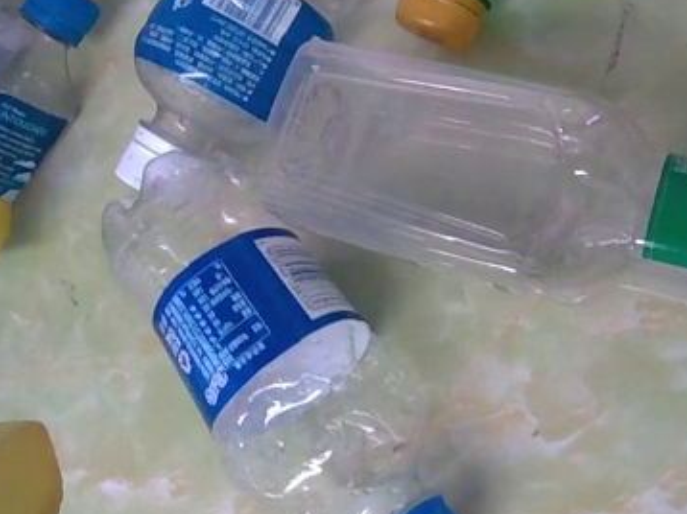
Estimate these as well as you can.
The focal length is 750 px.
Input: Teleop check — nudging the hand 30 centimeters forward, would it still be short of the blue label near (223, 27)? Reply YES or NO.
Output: NO.
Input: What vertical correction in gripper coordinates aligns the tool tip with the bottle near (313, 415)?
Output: It's 7.8 centimeters down in the gripper's frame.
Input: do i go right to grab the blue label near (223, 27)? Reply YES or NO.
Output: NO.
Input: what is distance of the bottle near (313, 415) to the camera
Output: Somewhere near 20.5 centimeters.
